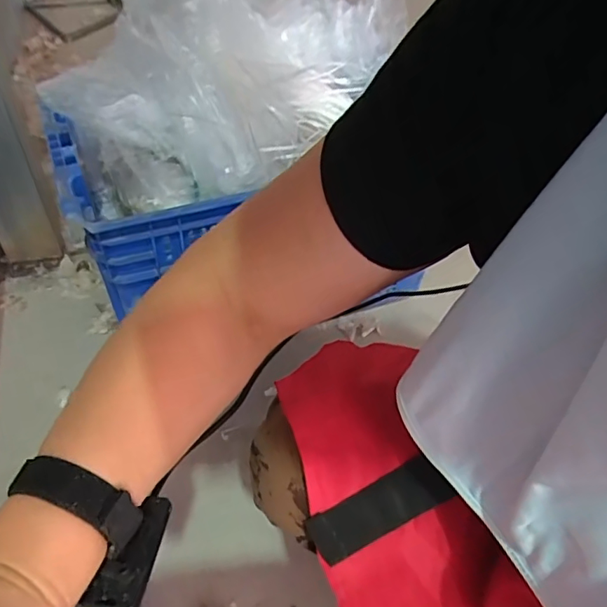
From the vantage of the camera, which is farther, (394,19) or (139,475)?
(394,19)

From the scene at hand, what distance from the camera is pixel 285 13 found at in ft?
2.701

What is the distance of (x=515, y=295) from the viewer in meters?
0.210

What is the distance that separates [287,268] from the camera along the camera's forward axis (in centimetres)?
28.2

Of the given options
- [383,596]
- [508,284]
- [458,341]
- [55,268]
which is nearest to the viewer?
[508,284]

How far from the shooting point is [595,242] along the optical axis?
0.602 ft

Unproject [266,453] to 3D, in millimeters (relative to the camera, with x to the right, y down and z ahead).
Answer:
(-26, 104, 350)

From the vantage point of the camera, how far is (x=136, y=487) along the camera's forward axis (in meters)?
0.264

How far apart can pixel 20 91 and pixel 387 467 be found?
1110 mm

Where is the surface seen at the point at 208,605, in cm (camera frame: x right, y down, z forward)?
(-11.7, 37.2, 59.7)

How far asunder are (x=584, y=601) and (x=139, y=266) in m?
0.599

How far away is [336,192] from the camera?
1.006 feet

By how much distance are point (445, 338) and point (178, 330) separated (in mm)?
145

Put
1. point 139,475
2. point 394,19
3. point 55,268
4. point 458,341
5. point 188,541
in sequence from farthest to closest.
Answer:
point 55,268
point 394,19
point 188,541
point 139,475
point 458,341

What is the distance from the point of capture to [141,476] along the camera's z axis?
0.872 feet

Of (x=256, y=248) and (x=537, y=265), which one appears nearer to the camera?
(x=537, y=265)

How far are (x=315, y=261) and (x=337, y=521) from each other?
16.4 cm

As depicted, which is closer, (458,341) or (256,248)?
(458,341)

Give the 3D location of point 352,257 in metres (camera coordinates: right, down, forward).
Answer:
(0.025, -0.023, 0.278)

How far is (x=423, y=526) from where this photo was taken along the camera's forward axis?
333mm

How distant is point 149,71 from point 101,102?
0.236 ft

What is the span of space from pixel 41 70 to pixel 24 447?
849mm

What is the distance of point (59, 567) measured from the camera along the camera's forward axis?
22.5 cm
